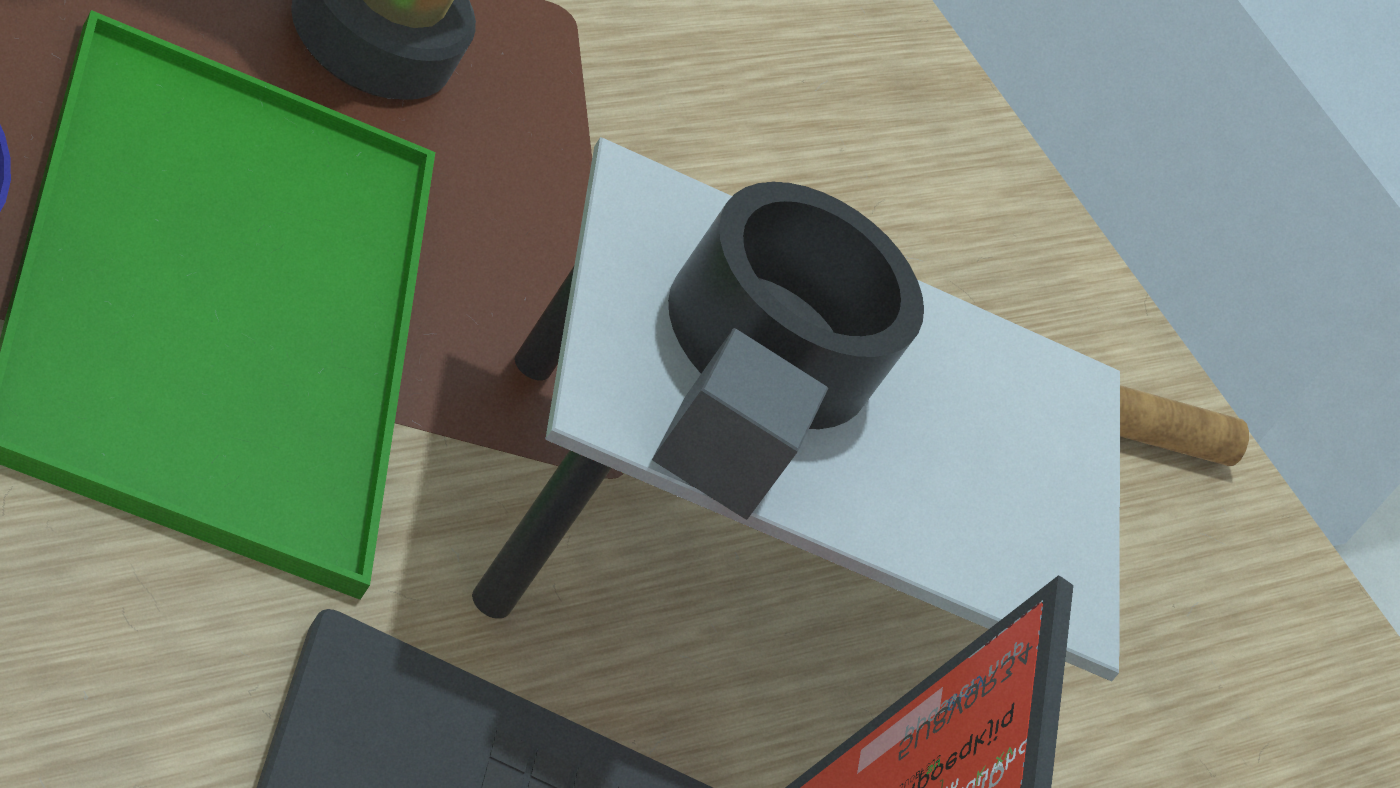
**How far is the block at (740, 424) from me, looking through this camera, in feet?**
5.1 feet

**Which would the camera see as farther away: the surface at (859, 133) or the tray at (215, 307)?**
The surface at (859, 133)

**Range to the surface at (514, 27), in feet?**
6.3 feet

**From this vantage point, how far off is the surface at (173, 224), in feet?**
5.6 feet

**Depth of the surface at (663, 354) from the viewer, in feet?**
5.3 feet

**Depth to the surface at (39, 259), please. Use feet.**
5.4 feet

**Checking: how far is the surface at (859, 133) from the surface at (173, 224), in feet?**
1.4 feet

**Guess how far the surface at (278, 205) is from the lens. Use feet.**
5.8 feet

